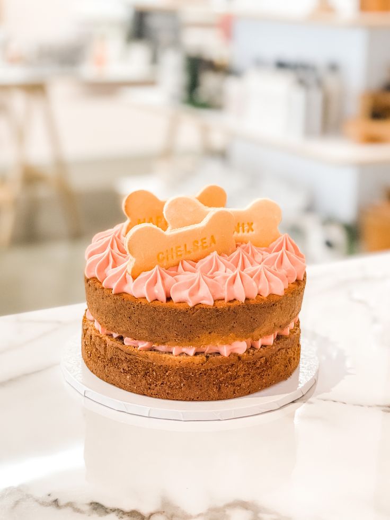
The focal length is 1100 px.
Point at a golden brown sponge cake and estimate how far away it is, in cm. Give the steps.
Location: (194, 306)
Edges: (83, 320), (302, 292)
Size in the image = √((302 - 83)² + (320 - 292)²) = 221 px
Physical size ≈ 15.1 cm
Distance = focal length × physical size / size in the image = 1100 × 15.1 / 221 = 75.2 cm
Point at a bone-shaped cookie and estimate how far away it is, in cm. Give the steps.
Location: (244, 219)
Edges: (164, 209), (278, 224)
Size in the image = √((278 - 164)² + (224 - 209)²) = 115 px
Physical size ≈ 8.5 cm
Distance = focal length × physical size / size in the image = 1100 × 8.5 / 115 = 81.3 cm
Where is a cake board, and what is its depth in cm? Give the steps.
Location: (184, 406)
Edges: (73, 387), (315, 381)
Size in the image = √((315 - 73)² + (387 - 381)²) = 242 px
Physical size ≈ 16.5 cm
Distance = focal length × physical size / size in the image = 1100 × 16.5 / 242 = 75.0 cm
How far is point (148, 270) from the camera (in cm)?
75.1
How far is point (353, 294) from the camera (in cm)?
95.9
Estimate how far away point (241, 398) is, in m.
0.751
